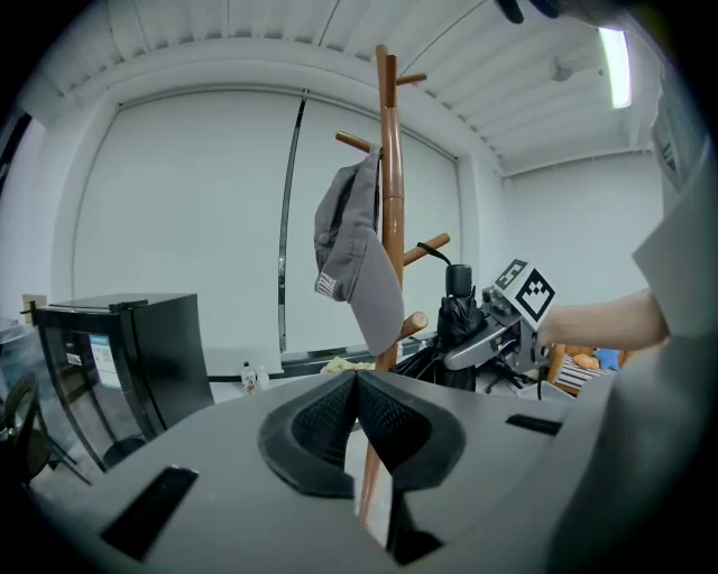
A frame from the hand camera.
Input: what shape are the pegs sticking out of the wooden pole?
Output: they're short round rods, like little cylinders.
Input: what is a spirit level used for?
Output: it's used to check whether a surface is perfectly horizontal or vertical.
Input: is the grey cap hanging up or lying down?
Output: it's hanging up from a peg.
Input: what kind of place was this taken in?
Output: indoors, in a white-walled room
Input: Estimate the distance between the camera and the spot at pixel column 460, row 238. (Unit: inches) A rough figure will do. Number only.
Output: 64
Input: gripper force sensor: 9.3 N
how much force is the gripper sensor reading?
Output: the gripper force sensor reads 9.3 N.
